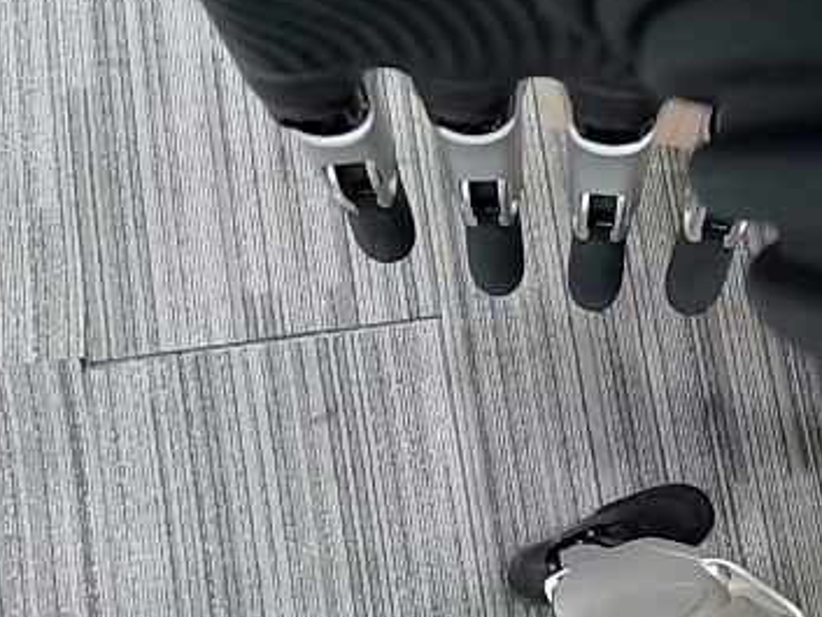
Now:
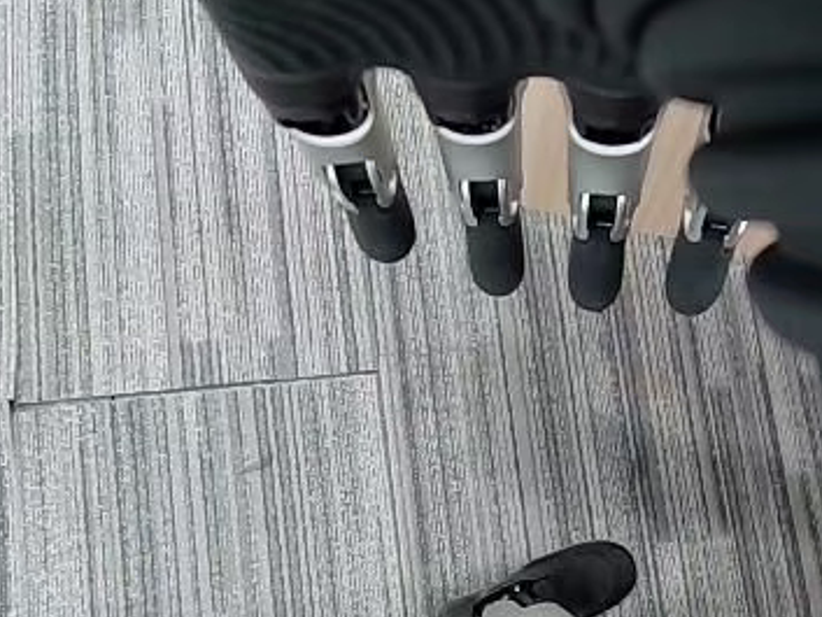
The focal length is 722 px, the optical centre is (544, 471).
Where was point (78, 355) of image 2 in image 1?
[143, 311]
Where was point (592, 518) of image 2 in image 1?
[665, 460]
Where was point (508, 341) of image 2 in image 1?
hidden
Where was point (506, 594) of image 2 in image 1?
[580, 539]
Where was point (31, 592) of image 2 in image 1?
[113, 547]
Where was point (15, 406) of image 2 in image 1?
[86, 364]
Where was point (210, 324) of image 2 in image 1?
[270, 275]
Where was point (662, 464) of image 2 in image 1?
[737, 401]
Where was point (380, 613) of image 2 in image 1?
[452, 561]
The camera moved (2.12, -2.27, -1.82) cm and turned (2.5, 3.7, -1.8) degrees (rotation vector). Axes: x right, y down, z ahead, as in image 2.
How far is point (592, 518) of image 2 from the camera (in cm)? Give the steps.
In image 1: (665, 460)
Lens distortion: small
Corrected for the turn = (665, 460) rotated by (-2.5, -3.7, 1.8) degrees = (617, 495)
Shift in x = 617 - 592 = 25 px
Pixels from centre = 617 - 544 = 73 px
Depth = (focal length * move right - pixels from centre * move ahead) / shift = (722 * 2.12 - 73 * (-1.82)) / 25 = (1530.64 - (-132.86)) / 25 = 1663.5 / 25 = 66.5 cm
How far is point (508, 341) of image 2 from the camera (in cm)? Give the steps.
In image 1: hidden, so can't triangulate
Depth by eye ≈ 66.7 cm
